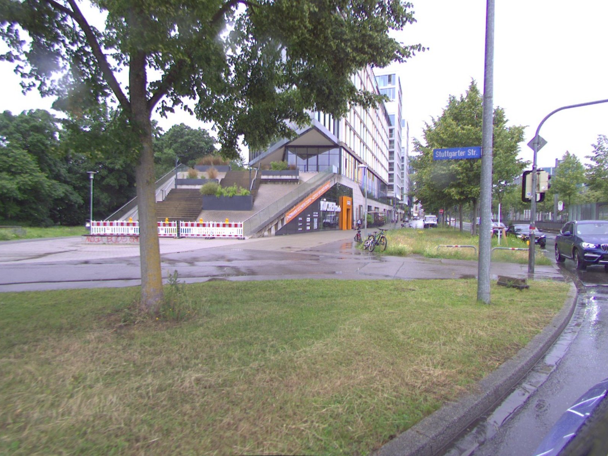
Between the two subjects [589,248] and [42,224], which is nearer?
[589,248]

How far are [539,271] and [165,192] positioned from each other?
30.5 meters

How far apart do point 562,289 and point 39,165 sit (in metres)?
43.7

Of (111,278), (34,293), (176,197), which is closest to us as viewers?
(34,293)

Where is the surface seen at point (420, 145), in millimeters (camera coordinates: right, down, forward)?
(9434, -6495, 31522)

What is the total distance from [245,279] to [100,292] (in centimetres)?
314

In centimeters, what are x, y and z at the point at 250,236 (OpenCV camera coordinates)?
(-362, 55, 2497)

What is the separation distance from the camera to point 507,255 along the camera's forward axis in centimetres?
1539

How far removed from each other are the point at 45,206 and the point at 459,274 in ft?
134

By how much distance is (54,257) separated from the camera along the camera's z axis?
13188mm

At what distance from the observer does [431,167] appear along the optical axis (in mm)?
27654

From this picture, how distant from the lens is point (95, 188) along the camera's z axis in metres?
46.0

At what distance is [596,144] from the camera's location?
35567mm

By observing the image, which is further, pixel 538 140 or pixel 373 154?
pixel 373 154

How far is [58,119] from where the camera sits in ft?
17.2

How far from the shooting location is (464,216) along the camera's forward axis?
3846cm

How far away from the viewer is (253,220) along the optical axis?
91.9 feet

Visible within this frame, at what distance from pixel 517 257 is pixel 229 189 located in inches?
825

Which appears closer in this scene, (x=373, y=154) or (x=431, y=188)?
(x=431, y=188)

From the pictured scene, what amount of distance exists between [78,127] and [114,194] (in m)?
48.6

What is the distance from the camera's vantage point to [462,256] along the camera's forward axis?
15.6m

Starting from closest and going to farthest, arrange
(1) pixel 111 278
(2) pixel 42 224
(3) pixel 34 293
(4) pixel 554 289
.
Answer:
(3) pixel 34 293 → (4) pixel 554 289 → (1) pixel 111 278 → (2) pixel 42 224

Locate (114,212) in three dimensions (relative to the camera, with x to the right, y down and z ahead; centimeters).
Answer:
(-2614, -201, 5011)
